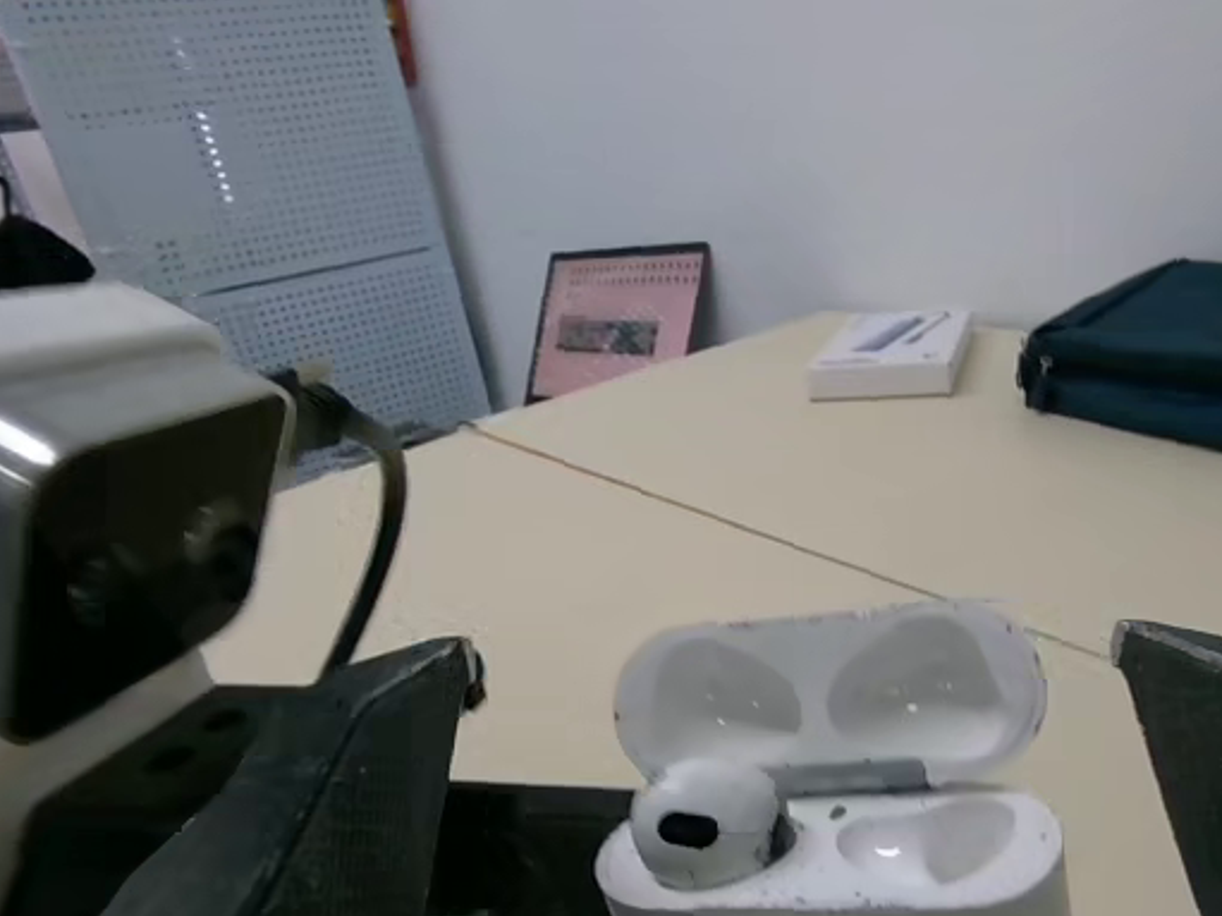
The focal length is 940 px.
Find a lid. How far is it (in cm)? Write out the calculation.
Position in the image: (905, 697)
Endpoints: (617, 727), (1043, 682)
Apparent size = sqrt((1043 - 617)^2 + (727 - 682)^2) = 428 px
Real size ≈ 5.4 cm
Depth = focal length * real size / apparent size = 940 * 5.4 / 428 = 11.9 cm
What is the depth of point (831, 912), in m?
0.095
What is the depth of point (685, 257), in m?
0.993
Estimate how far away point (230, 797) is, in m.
0.066
